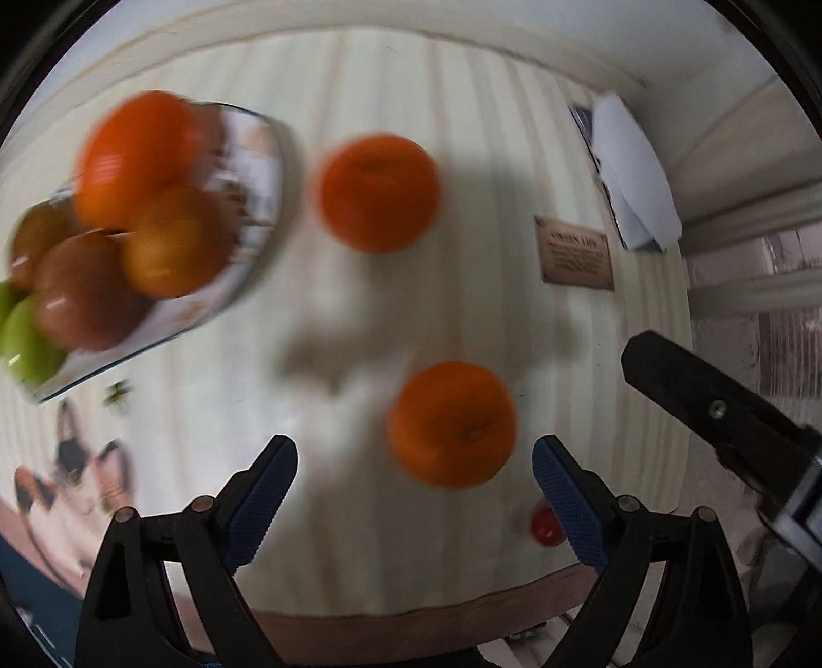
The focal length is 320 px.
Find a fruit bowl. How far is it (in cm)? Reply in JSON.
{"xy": [246, 177], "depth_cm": 13.5}
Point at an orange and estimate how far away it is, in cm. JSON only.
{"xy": [452, 423], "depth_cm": 12.7}
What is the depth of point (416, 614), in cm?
16.5
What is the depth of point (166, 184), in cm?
10.2
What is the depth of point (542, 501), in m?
0.187
